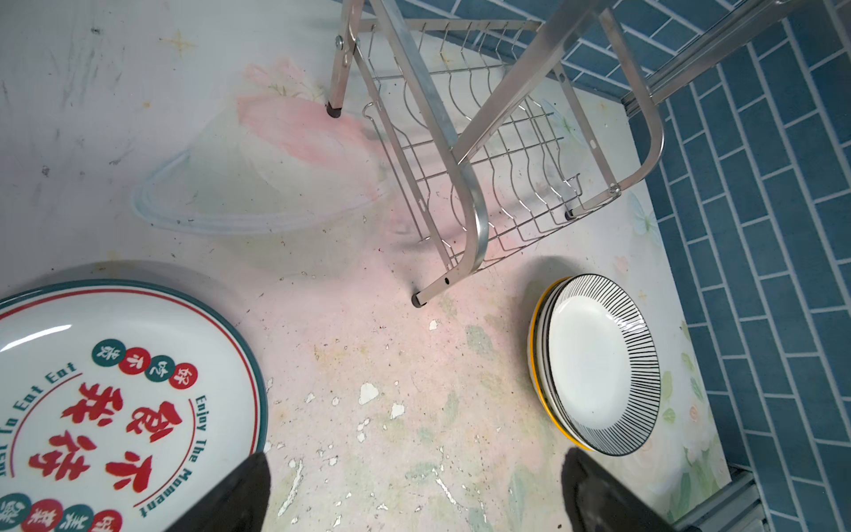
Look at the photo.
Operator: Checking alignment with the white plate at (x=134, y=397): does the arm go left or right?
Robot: Left
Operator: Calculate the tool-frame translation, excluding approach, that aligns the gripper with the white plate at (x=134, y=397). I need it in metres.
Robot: Left 0.205 m and down 0.078 m
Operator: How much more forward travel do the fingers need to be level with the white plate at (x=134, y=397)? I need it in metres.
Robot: Around 0.097 m
